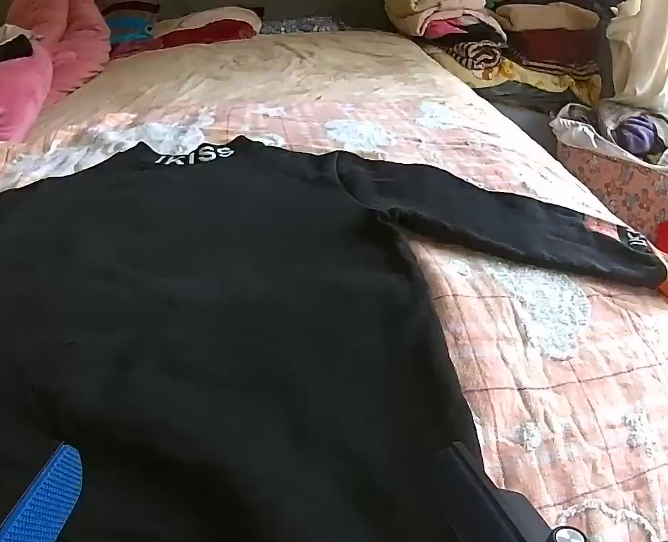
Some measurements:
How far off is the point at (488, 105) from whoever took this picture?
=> 80.3 centimeters.
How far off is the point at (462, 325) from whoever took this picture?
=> 27.9 centimeters.
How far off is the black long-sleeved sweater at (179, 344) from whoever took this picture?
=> 25.0 centimeters.
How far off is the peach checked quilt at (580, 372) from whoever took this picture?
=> 25.8 centimeters.
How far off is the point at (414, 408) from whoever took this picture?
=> 22.2 centimeters.
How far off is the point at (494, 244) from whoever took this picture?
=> 34.6 centimeters.
